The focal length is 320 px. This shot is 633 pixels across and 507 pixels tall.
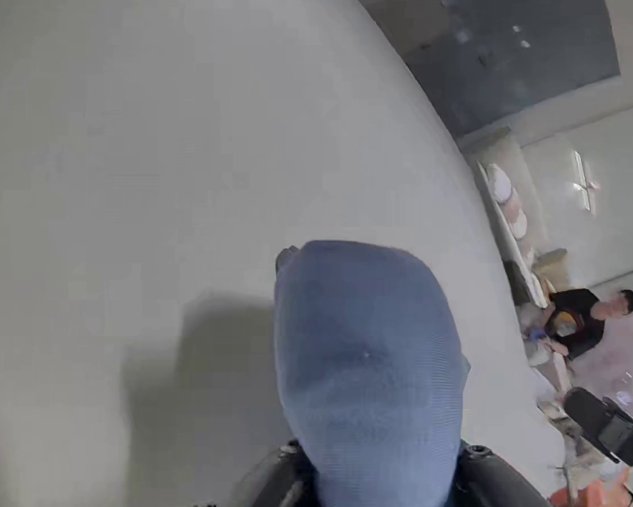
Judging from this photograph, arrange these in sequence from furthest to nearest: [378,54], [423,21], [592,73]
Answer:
[592,73]
[423,21]
[378,54]

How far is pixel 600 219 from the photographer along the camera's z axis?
10.663ft

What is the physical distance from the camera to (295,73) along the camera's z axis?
0.33 metres

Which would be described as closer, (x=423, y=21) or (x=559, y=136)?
(x=423, y=21)

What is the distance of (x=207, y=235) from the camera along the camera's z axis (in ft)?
0.57

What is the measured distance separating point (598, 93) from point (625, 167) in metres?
1.21

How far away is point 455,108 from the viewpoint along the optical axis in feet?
8.93

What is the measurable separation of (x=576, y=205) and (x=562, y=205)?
22.7 centimetres

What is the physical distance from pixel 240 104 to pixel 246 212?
3.92 inches

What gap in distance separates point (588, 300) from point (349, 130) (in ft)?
7.20

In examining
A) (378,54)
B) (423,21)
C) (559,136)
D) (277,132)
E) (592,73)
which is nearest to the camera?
(277,132)

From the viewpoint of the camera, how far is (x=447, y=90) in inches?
102.04

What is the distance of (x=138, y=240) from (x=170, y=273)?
0.02 m

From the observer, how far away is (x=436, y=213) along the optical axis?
0.55 metres

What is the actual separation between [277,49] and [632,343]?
7841mm

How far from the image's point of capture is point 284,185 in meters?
0.24

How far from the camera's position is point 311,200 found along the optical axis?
0.865ft

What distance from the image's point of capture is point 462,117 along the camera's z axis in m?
2.77

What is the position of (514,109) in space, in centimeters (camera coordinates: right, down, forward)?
(181.4, -149.6, 256.6)

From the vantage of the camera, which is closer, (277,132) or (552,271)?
(277,132)

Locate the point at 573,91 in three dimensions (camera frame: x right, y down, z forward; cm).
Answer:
(232.4, -172.2, 220.9)

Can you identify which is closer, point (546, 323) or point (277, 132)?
point (277, 132)

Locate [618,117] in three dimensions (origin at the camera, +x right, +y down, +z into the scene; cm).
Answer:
(302.5, -164.0, 220.3)
